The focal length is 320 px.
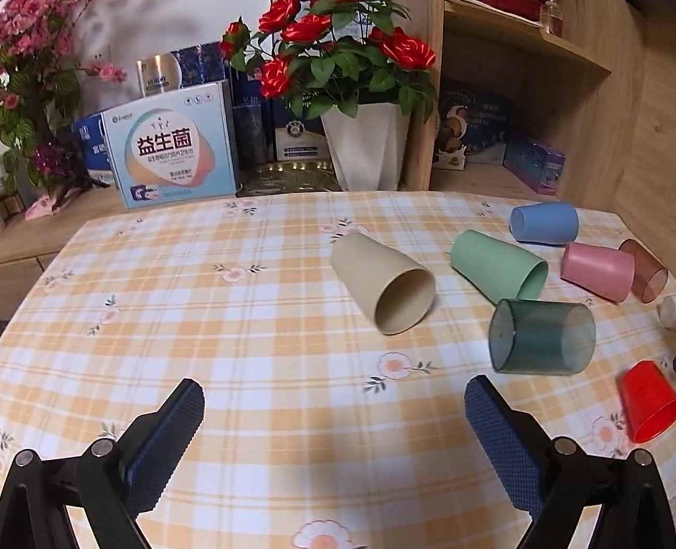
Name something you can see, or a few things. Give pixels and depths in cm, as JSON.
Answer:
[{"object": "wooden shelf", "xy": [519, 69], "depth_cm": 69.4}, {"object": "round table", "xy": [209, 337], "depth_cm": 30.2}, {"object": "rose pot", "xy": [366, 148], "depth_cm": 52.8}, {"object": "blue-white box", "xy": [172, 148], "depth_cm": 55.1}]

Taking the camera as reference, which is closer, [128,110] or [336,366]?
[336,366]

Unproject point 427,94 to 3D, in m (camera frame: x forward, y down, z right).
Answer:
(0.431, -0.278, 0.138)

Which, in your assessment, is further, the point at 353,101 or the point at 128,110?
the point at 128,110

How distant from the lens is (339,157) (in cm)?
56.8

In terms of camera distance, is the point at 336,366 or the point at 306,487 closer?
the point at 306,487

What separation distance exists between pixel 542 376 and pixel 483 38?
2.614ft

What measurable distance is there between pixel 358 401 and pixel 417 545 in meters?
0.128

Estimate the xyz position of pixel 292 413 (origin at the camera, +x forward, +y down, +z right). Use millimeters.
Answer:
(242, 111, -37)

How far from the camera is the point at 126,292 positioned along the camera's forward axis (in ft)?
1.156

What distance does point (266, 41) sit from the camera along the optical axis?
54.0 centimetres

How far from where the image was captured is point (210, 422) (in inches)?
9.06

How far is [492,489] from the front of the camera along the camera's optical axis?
0.599ft

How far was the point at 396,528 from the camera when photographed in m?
0.167

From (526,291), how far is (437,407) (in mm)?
191

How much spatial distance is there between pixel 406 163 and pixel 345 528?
584 mm

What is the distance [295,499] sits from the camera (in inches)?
7.28

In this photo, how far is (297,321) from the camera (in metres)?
0.322
